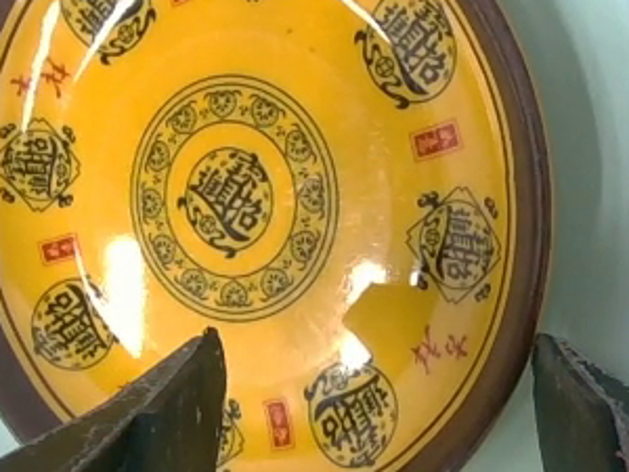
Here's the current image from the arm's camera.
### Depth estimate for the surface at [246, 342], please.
around 18.7 centimetres

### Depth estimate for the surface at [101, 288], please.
around 20.6 centimetres

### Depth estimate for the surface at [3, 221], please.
around 21.2 centimetres

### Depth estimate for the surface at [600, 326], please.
around 14.2 centimetres

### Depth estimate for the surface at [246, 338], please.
around 18.7 centimetres

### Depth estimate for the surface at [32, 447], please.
around 9.8 centimetres

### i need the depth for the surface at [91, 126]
around 20.4 centimetres

